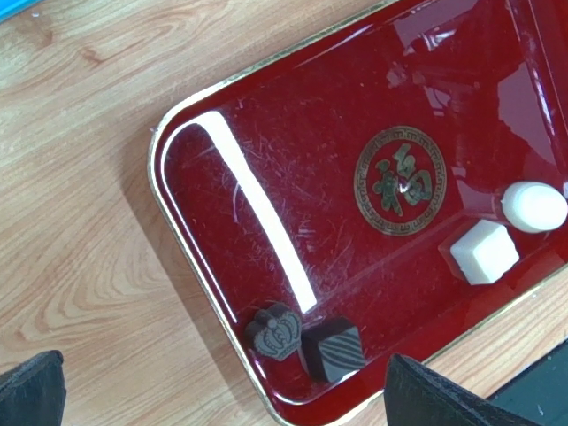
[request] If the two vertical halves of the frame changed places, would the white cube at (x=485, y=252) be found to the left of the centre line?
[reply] Yes
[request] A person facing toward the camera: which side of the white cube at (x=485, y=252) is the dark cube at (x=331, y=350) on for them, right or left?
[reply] Right
